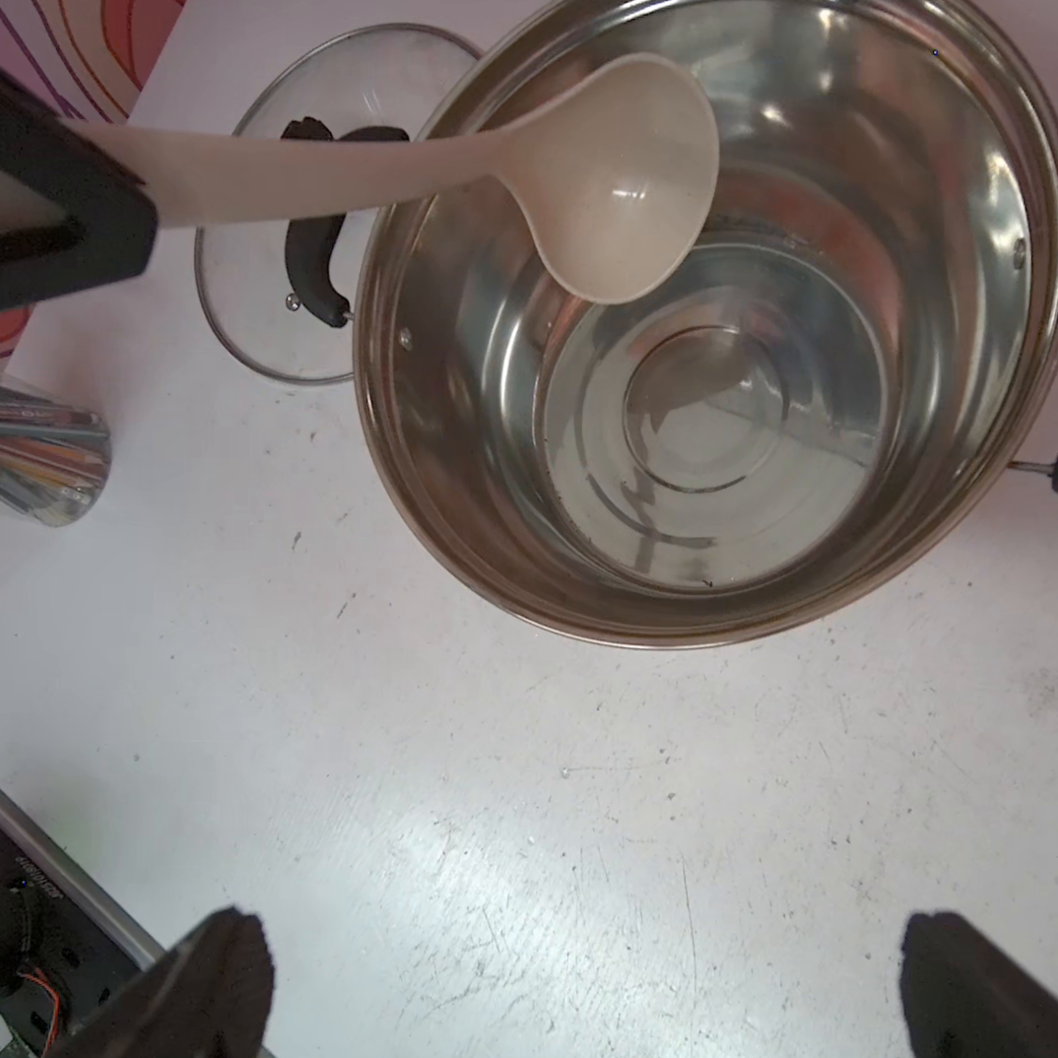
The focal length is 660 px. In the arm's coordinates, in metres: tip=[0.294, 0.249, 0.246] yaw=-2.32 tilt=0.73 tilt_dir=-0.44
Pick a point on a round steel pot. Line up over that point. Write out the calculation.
Round steel pot: pixel (671, 467)
Spot straight below the gripper: (727, 803)
Gap right in the image ≈ -0.024 m
Gap up in the image ≈ 0.162 m
Image right, in the arm's axes = (cos(yaw), sin(yaw)) = (cos(-2.32), sin(-2.32)) = (-0.681, -0.732)
Image up, in the arm's axes = (-sin(yaw), cos(yaw)) = (0.732, -0.681)
Move = gap right × image right + gap up × image up = -0.024 × (-0.681, -0.732) + 0.162 × (0.732, -0.681) = (0.135, -0.093) m
Target = tip + move = (0.294, 0.249) + (0.135, -0.093) = (0.429, 0.156) m
Distance to move = √(0.135² + (-0.093)²) = 0.164 m
Lined up before moving (within 0.02 m)? 0.164 ≥ 0.02, so no
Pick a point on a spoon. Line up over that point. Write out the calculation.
Spoon: pixel (605, 164)
Spot straight below the gripper: (727, 803)
Gap right in the image ≈ -0.035 m
Gap up in the image ≈ 0.252 m
Image right, in the arm's axes = (cos(yaw), sin(yaw)) = (cos(-2.32), sin(-2.32)) = (-0.681, -0.732)
Image up, in the arm's axes = (-sin(yaw), cos(yaw)) = (0.732, -0.681)
Move = gap right × image right + gap up × image up = -0.035 × (-0.681, -0.732) + 0.252 × (0.732, -0.681) = (0.208, -0.146) m
Target = tip + move = (0.294, 0.249) + (0.208, -0.146) = (0.502, 0.103) m
Distance to move = √(0.208² + (-0.146)²) = 0.254 m
Lined up before moving (within 0.02 m)? 0.254 ≥ 0.02, so no
